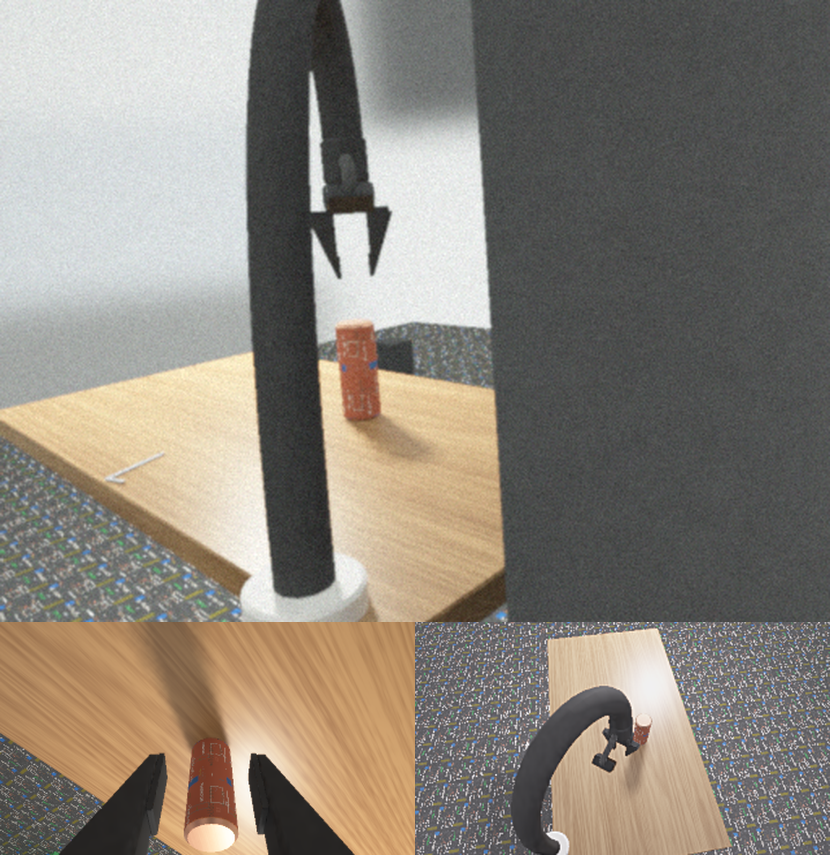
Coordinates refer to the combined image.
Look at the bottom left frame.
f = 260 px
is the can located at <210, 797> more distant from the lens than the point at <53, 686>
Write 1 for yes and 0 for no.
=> 0
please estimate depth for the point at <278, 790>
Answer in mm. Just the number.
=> 77
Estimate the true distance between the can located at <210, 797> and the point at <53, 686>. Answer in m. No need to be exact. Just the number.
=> 0.22
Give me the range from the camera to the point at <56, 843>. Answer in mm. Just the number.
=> 2069
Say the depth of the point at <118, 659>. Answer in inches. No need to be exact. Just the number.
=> 11
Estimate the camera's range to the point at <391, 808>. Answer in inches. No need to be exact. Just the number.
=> 17
